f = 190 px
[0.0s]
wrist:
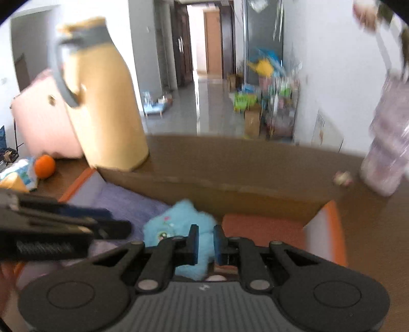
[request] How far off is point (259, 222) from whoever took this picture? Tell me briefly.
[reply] 217 mm or so.
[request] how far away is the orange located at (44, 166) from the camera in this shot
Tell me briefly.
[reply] 352 mm from the camera.
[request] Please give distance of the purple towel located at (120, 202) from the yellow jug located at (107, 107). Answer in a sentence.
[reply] It's about 162 mm.
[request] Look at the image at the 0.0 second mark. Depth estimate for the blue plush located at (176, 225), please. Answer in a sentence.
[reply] It's about 207 mm away.
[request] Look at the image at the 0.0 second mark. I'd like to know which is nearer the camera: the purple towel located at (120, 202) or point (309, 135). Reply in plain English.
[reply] The purple towel located at (120, 202), by the look of it.
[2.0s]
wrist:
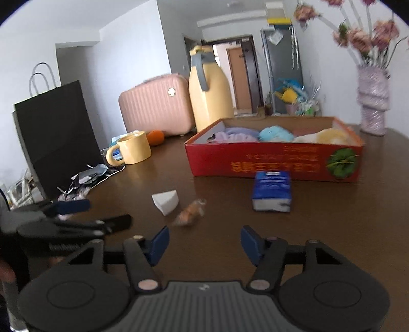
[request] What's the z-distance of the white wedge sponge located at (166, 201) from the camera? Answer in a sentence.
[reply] That's 291 mm.
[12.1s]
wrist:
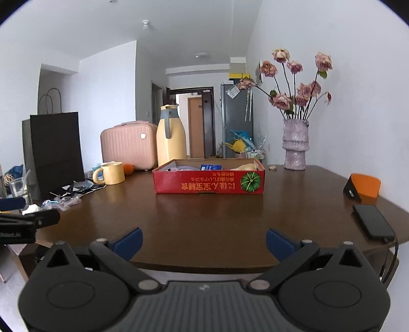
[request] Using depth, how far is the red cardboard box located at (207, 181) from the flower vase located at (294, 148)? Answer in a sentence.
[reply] I get 502 mm.
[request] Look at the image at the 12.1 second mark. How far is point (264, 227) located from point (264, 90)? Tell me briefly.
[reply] Just about 2311 mm.
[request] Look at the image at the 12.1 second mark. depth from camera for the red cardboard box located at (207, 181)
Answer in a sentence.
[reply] It's 554 mm away.
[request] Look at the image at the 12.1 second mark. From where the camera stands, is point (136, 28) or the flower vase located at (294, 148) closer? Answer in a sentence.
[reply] That would be the flower vase located at (294, 148).
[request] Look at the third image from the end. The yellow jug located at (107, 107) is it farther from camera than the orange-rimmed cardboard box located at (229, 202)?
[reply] yes
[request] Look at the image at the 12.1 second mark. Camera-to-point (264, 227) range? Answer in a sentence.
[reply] That's 349 mm.
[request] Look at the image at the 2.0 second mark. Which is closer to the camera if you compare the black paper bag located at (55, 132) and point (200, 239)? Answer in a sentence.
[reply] The nearer one is point (200, 239).
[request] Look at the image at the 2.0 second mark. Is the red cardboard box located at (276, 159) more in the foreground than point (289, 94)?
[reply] yes
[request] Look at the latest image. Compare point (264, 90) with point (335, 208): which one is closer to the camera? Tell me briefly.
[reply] Point (335, 208).
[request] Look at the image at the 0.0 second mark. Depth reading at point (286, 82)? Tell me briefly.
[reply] 1479 mm, roughly.
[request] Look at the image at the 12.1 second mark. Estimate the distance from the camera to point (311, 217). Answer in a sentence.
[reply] I'd say 370 mm.
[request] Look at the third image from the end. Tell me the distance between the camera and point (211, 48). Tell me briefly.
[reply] Roughly 3699 mm from the viewpoint.
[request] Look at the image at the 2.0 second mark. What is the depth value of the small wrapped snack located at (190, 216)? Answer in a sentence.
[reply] I'd estimate 268 mm.
